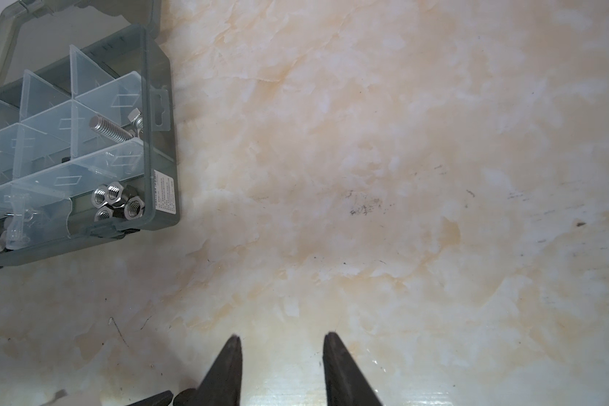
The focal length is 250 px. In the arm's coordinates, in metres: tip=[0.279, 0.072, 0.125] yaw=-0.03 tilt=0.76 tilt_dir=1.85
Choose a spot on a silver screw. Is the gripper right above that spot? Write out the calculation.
Silver screw: pixel (101, 124)
Going straight down, the gripper lands at: (319, 308)
Error right in the image ≈ -0.193 m
Error up in the image ≈ 0.157 m
Image right, in the arm's axes = (cos(yaw), sin(yaw)) = (cos(-0.03), sin(-0.03)) = (1.000, -0.030)
Image up, in the arm's axes = (-sin(yaw), cos(yaw)) = (0.030, 1.000)
Move = error right · image right + error up · image up = -0.193 · (1.000, -0.030) + 0.157 · (0.030, 1.000) = (-0.188, 0.163) m
Goal = tip + move = (0.279, 0.072) + (-0.188, 0.163) = (0.091, 0.235) m
Distance to move = √((-0.188)² + 0.163²) = 0.249 m
Lined up (within 0.02 m)? 0.249 ≥ 0.02, so no
